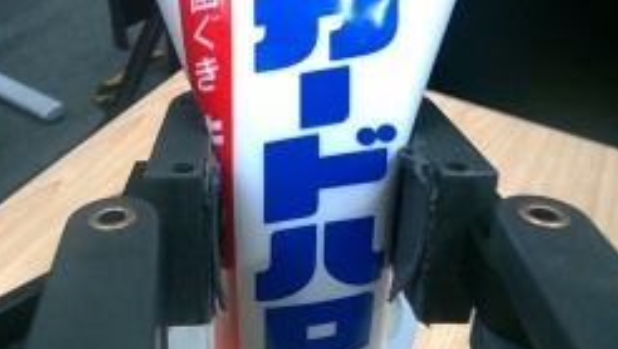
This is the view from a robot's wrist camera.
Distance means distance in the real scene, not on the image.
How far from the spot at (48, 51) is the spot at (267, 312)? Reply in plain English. The Euclidean distance from the spot at (267, 312) to the spot at (48, 51) measures 178.1 centimeters.
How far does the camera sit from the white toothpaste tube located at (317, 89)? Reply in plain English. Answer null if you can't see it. The depth of the white toothpaste tube located at (317, 89) is 8.5 centimeters.
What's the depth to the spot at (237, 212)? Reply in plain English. The photo places the spot at (237, 212) at a depth of 9.1 centimeters.
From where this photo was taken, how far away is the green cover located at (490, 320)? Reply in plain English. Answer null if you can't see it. null
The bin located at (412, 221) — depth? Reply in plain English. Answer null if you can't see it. null
